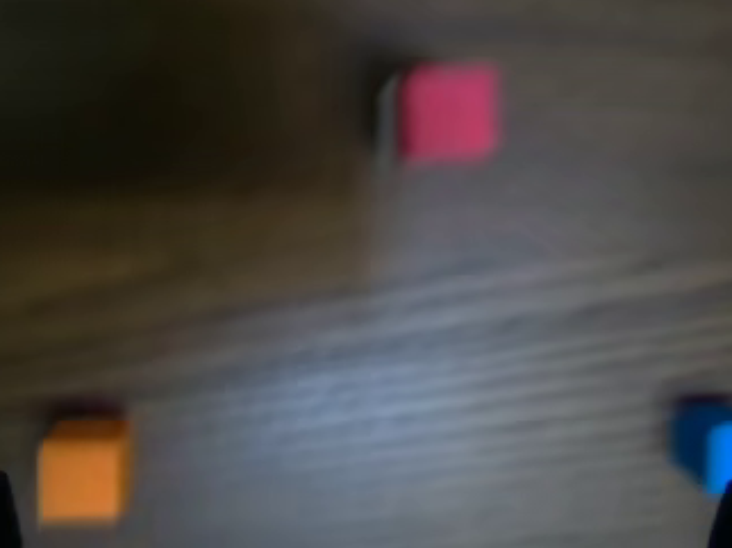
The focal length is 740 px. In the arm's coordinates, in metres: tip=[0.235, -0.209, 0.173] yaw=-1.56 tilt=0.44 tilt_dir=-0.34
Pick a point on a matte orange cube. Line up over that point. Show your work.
Matte orange cube: pixel (85, 453)
Going straight down, the gripper lands at: (288, 319)
Error right in the image: about -0.068 m
Error up in the image: about -0.044 m
Image right, in the arm's axes = (cos(yaw), sin(yaw)) = (cos(-1.56), sin(-1.56)) = (0.011, -1.000)
Image up, in the arm's axes = (-sin(yaw), cos(yaw)) = (1.000, 0.011)
Move = error right * image right + error up * image up = -0.068 * (0.011, -1.000) + (-0.044) * (1.000, 0.011) = (-0.045, 0.068) m
Goal = tip + move = (0.235, -0.209) + (-0.045, 0.068) = (0.190, -0.141) m
Length of the move = sqrt((-0.045)^2 + 0.068^2) = 0.082 m
Lined up before the move (within 0.02 m)? 0.082 >= 0.02, so no
